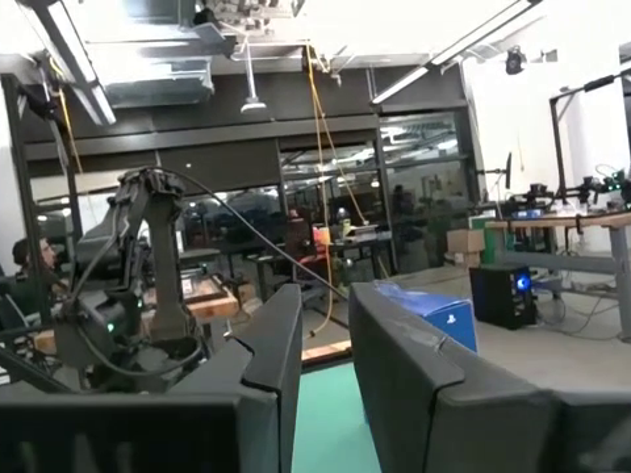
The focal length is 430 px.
From the camera's point of view, which is nearer: pixel (x=423, y=167) or pixel (x=583, y=283)? Answer in a sentence. Pixel (x=583, y=283) is in front.
What's the depth to pixel (x=575, y=260)? Answer in a sentence. Its depth is about 3.26 meters.
Figure out the depth difference between pixel (x=200, y=111) and the closer pixel (x=406, y=415)
Tell me briefly. by 4.74 meters
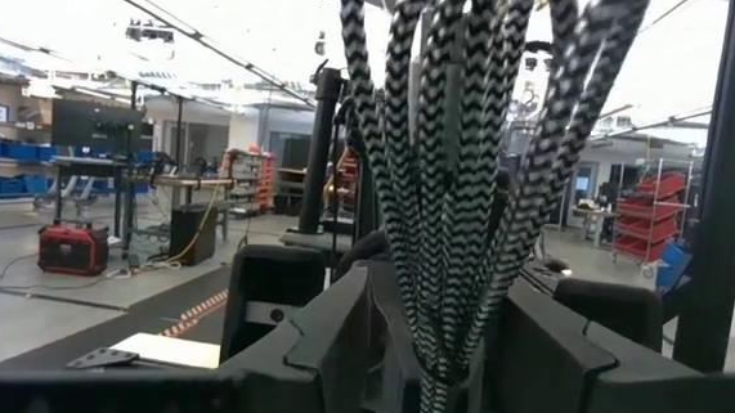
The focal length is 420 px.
From the camera's point of view, which is nearer: pixel (x=240, y=281) or pixel (x=117, y=31)? Answer in a sentence. Pixel (x=240, y=281) is in front.
What's the depth to pixel (x=1, y=215)? Answer in a sentence. Its depth is about 4.60 meters.
Figure out the depth difference between pixel (x=642, y=254) and the closer pixel (x=444, y=81)
Tell me briefly. by 4.04 meters
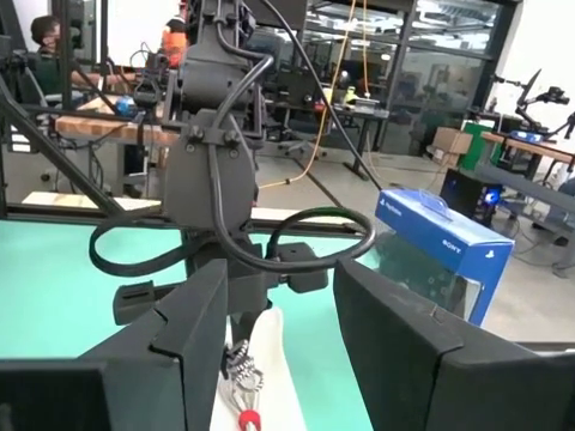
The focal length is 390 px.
From the camera's point of view, which is nearer: pixel (x=266, y=371) or pixel (x=429, y=119)? Answer in a sentence. Pixel (x=266, y=371) is in front.
What's the depth to pixel (x=54, y=74)? Answer in a sentence. Its depth is about 2.23 meters.
Figure out the depth difference between pixel (x=428, y=28) and the closer pixel (x=28, y=71)
Tell me briefly. by 2.84 meters
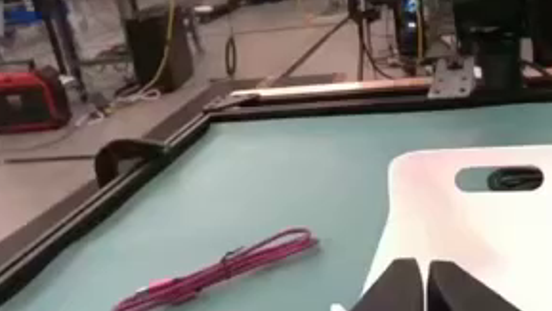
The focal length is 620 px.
From the camera's point of view, which is nearer: pixel (x=56, y=0) or pixel (x=346, y=199)? Answer in a sentence. Pixel (x=346, y=199) is in front.
What's the depth to pixel (x=25, y=37)? Answer in a sentence. Its depth is about 4.22 meters.
